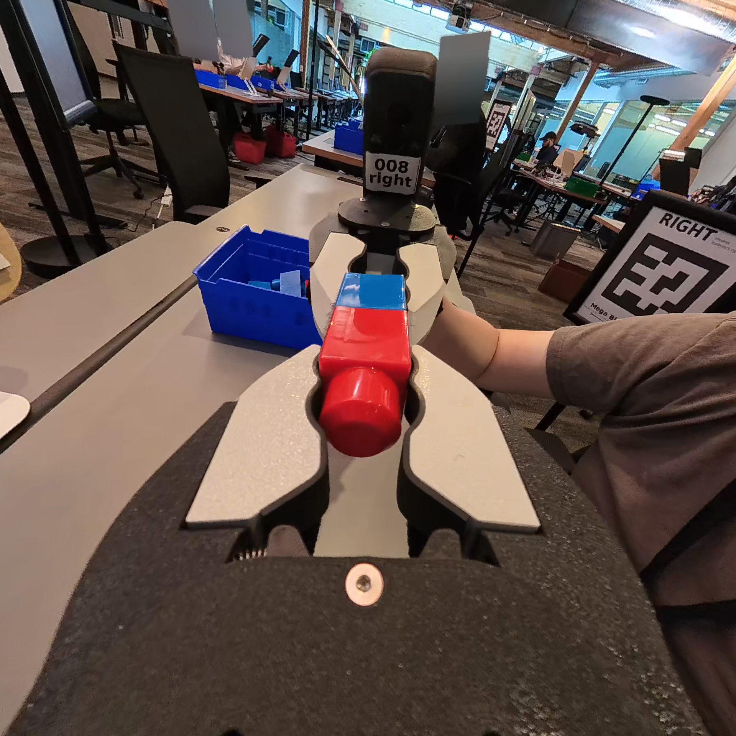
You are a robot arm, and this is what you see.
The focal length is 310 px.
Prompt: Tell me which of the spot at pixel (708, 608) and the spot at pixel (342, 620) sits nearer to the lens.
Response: spot at pixel (342, 620)

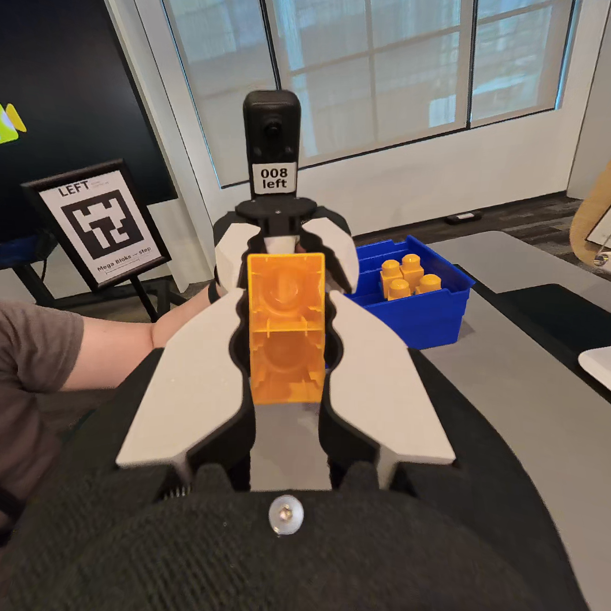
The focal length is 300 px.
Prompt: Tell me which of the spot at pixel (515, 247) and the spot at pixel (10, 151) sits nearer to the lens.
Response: spot at pixel (515, 247)

